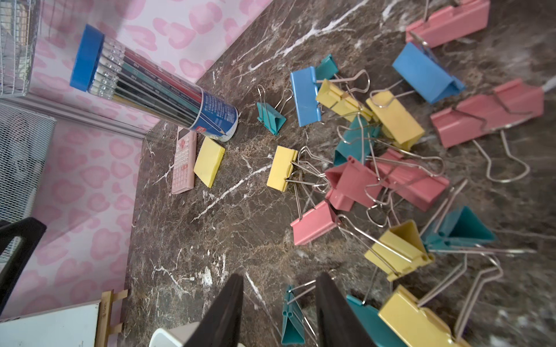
<question>Does the end effector have to travel left to line up with the blue binder clip at 415,64? True or false?</question>
<answer>false</answer>
<question>What translation, sideways and vertical only, points the jaws at the pink binder clip at 452,22?</question>
<answer>0.139 metres to the right and 0.120 metres up</answer>
<question>What would it take, sideways and vertically, for the arm to point at the teal clip at 292,321?</question>
<answer>0.014 metres to the right and 0.097 metres down</answer>
<question>Going 0.055 metres along the direction the fingers point: short of the blue binder clip at 415,64 still? True or false?</question>
<answer>true</answer>
<question>Determine the axial distance between the fingertips and the yellow clip at 284,156.</question>
<answer>0.165 metres</answer>
